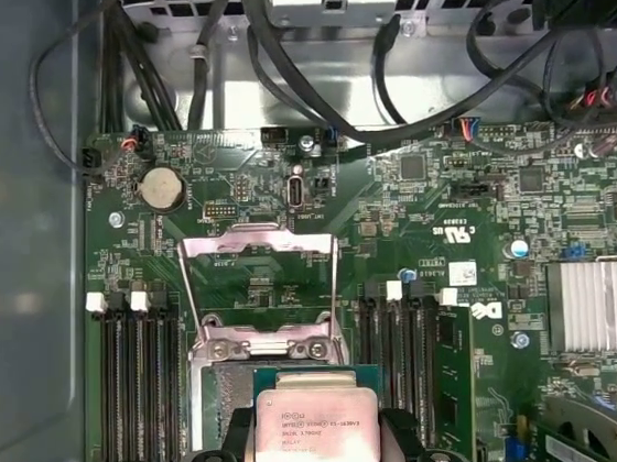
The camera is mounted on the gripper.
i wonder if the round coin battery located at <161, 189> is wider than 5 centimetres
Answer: No.
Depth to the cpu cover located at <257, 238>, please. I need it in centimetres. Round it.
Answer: 21
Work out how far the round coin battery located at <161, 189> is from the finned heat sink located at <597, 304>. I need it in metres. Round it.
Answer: 0.21
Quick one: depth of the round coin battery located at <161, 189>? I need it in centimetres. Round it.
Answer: 21
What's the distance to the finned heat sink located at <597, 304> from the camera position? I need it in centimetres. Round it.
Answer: 20
